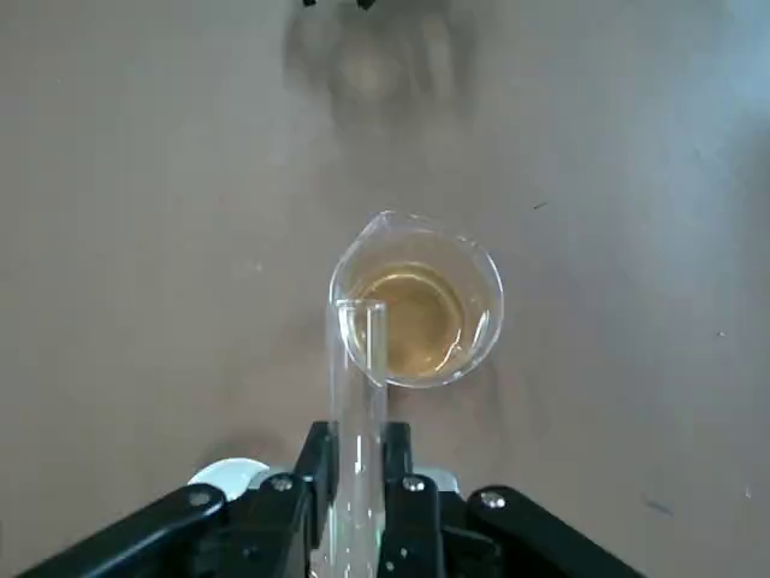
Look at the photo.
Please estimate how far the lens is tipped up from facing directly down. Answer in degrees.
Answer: 13°
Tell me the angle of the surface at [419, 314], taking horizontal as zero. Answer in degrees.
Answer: 9°
